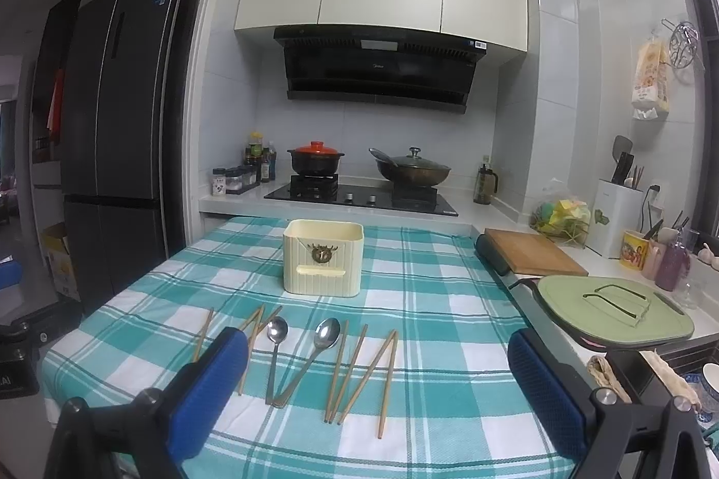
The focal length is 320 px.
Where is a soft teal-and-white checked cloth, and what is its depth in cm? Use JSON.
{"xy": [463, 464], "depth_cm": 27.9}
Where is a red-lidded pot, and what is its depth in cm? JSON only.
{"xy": [315, 159], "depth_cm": 126.6}
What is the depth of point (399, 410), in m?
0.365
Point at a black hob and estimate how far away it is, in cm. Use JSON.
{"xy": [303, 189], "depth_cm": 129.8}
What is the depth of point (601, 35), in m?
0.761
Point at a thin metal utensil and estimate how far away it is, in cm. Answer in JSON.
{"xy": [326, 333], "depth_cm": 49.2}
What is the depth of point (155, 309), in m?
0.489
